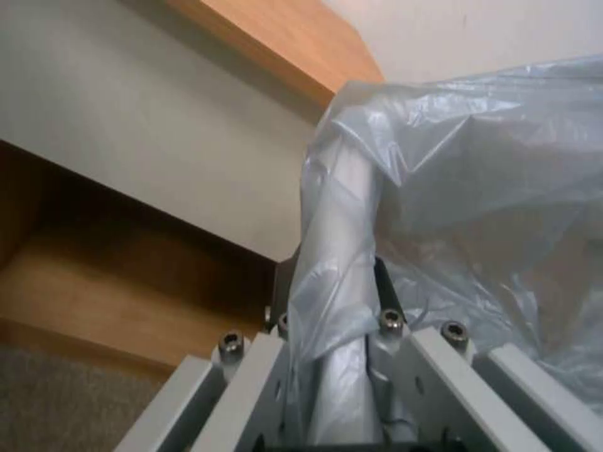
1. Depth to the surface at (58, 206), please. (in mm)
475
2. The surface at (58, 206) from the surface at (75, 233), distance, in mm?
45
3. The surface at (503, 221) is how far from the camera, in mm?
167
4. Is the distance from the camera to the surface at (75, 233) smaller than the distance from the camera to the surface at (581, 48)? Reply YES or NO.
YES
